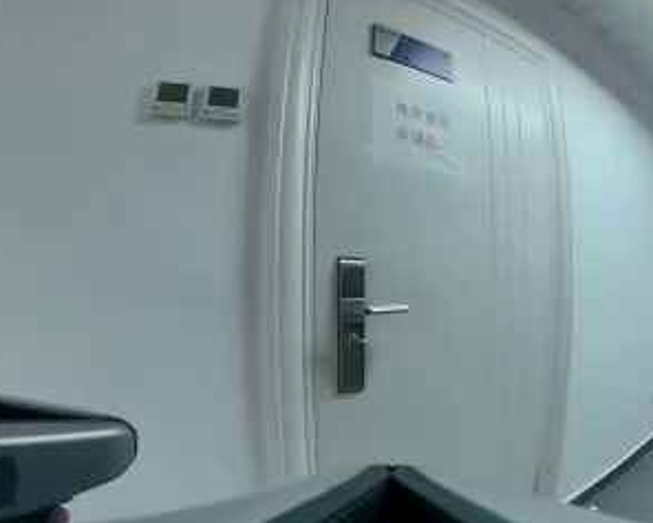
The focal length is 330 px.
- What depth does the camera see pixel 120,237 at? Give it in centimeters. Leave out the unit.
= 64.7
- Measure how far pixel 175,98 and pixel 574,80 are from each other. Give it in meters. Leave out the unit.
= 1.563
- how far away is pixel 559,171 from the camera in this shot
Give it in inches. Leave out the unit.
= 41.5
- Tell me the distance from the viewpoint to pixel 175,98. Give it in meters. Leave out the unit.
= 0.692
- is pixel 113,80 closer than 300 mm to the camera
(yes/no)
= No.
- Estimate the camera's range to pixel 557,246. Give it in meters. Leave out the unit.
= 1.028
